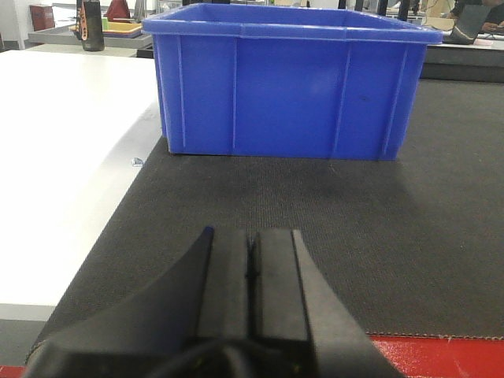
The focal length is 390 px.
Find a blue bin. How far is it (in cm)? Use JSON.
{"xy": [257, 80], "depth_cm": 47.2}
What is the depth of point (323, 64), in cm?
46.3
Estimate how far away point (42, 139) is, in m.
0.611
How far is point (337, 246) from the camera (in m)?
0.350
